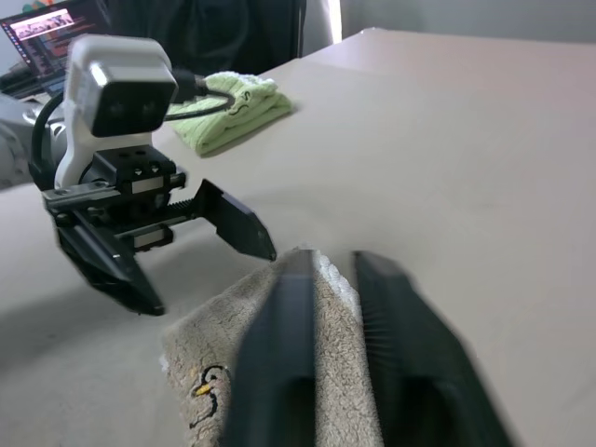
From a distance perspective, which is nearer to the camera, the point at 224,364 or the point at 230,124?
the point at 224,364

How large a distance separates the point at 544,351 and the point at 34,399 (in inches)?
11.98

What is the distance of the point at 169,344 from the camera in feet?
0.786

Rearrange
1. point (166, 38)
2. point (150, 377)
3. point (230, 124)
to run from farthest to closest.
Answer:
point (166, 38) → point (230, 124) → point (150, 377)

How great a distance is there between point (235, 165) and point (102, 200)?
0.248m

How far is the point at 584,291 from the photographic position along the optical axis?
8.08 inches

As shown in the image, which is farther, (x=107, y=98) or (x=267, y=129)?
(x=267, y=129)

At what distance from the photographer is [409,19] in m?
0.832

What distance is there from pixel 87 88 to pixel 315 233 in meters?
0.185

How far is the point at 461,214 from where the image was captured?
276 mm

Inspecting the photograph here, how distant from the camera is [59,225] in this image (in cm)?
18.3

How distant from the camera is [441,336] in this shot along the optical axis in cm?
6.7

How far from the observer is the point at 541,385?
0.174m

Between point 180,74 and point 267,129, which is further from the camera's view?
point 267,129

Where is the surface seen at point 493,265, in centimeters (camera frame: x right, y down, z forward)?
(12.8, 2.7, 23.4)

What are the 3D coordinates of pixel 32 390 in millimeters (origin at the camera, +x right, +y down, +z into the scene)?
(-174, 111, 240)

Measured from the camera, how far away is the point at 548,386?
173mm

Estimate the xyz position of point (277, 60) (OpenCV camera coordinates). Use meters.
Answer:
(-0.038, -0.397, 0.882)

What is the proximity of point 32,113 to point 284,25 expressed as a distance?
2.320 ft

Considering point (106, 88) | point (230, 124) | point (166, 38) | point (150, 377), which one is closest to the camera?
point (106, 88)

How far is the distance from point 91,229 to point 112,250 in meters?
0.021

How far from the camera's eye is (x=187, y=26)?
0.823 meters

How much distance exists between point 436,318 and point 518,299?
17.3 centimetres
